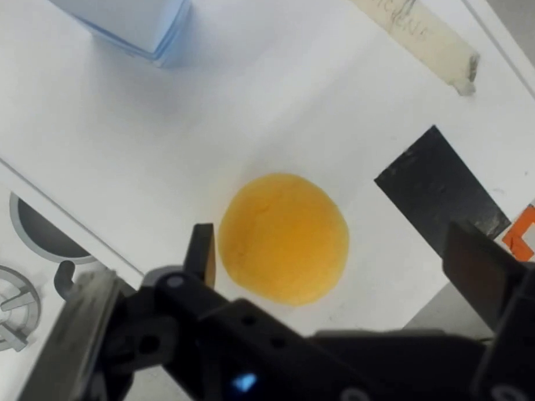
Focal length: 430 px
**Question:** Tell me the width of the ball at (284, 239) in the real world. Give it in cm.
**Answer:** The ball at (284, 239): about 6.6 cm.

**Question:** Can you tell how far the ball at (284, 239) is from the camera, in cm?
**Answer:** About 19.9 cm.

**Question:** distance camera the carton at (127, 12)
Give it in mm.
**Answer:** Its depth is about 140 mm.

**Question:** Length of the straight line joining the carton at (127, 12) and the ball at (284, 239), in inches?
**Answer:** Somewhere around 4.5 in.

